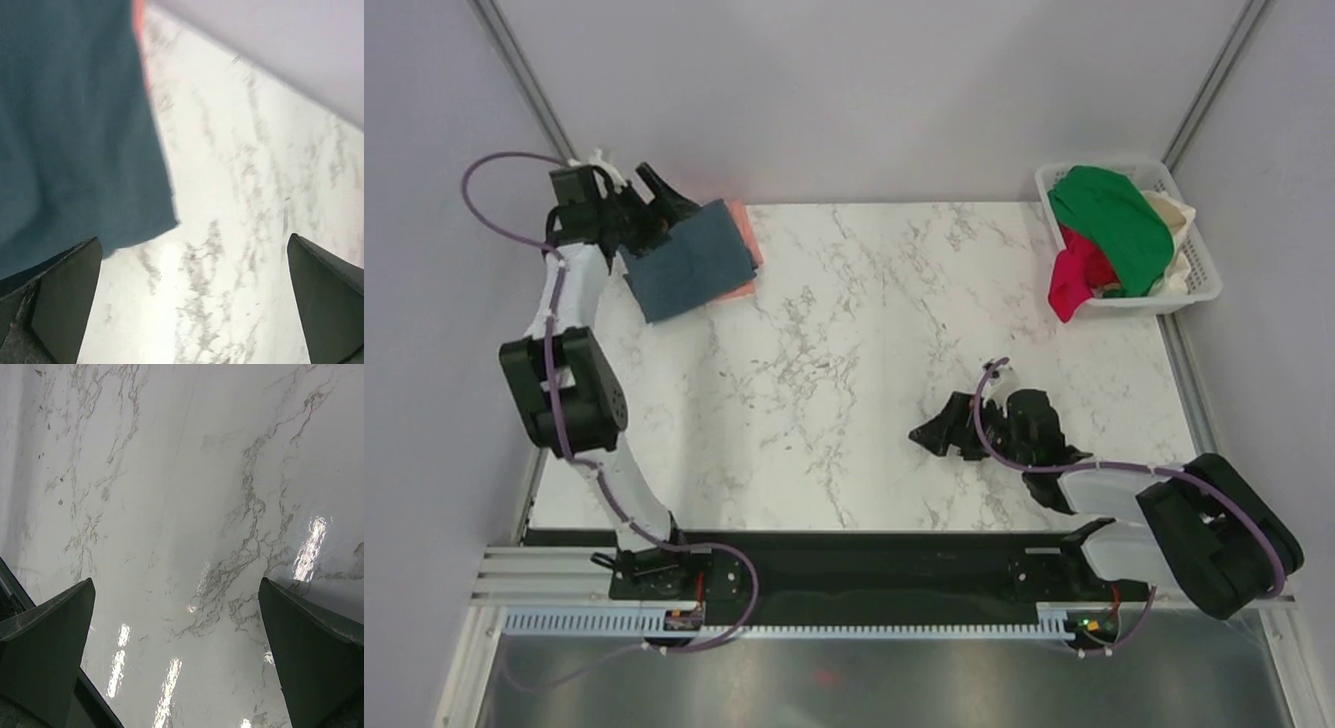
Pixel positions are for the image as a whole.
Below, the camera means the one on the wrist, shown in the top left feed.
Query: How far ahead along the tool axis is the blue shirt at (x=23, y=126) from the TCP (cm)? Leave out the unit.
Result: 10.7
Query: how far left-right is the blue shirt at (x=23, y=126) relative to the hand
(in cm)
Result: left: 11.9
